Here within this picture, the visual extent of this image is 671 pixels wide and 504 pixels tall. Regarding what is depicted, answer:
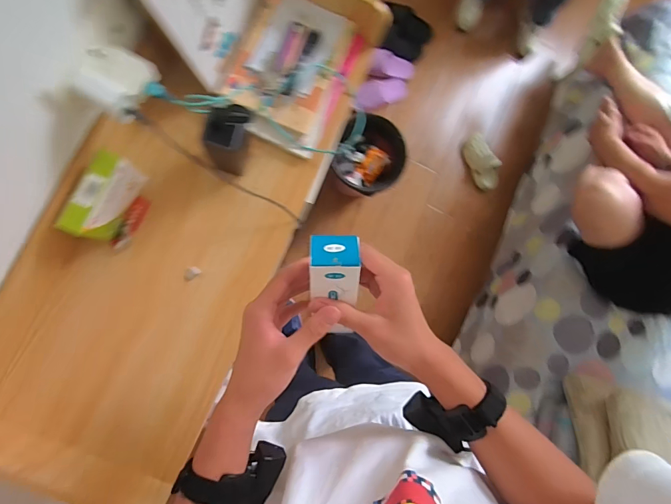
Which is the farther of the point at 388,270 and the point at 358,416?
the point at 358,416

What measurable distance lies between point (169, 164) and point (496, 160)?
139.6cm

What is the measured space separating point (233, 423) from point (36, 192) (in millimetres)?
419

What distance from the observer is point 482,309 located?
4.782 ft

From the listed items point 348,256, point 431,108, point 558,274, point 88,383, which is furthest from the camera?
point 431,108

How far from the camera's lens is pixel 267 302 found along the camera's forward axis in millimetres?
373

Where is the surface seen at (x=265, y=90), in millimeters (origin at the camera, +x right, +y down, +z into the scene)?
(-110, -255, 585)

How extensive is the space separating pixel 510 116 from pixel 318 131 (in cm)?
158.5

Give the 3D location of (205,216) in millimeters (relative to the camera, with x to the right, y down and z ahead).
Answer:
(-204, -57, 583)

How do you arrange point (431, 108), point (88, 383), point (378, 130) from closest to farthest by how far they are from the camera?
point (88, 383) → point (378, 130) → point (431, 108)

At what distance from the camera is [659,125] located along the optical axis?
1167 millimetres

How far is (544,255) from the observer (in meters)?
1.291

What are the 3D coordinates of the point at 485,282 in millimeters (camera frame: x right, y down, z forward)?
(627, 128, 1569)

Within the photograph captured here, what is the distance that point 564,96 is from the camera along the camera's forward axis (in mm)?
1601

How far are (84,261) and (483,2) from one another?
193.9 centimetres

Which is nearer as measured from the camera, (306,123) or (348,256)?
(348,256)

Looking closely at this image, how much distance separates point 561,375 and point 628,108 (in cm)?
89.7

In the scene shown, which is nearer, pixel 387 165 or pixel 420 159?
pixel 387 165

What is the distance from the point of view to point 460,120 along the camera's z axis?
164.5 cm

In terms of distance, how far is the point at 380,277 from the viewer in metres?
0.376

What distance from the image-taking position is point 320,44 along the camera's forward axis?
1.994 ft

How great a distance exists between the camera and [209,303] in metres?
0.590

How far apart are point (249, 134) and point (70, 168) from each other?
24.5cm
